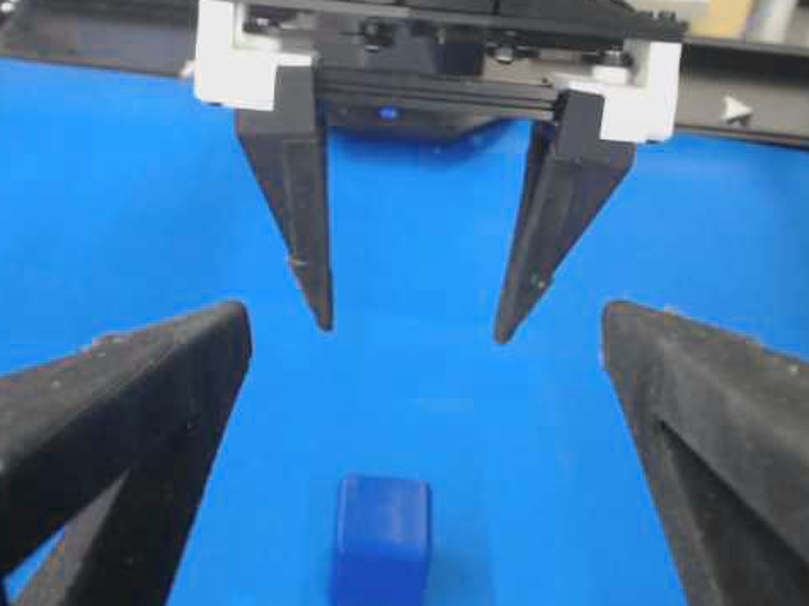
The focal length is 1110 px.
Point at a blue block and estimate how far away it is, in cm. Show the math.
Pixel: (384, 513)
Edge pixels: (333, 542), (430, 549)
Size in the image = sqrt((430 - 333)^2 + (549 - 542)^2) = 97 px
Actual size ≈ 3.8 cm
Depth = focal length * actual size / size in the image = 1110 * 3.8 / 97 = 43.5 cm
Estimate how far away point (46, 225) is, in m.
0.63
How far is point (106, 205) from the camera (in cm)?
65.6
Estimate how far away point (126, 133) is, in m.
0.72
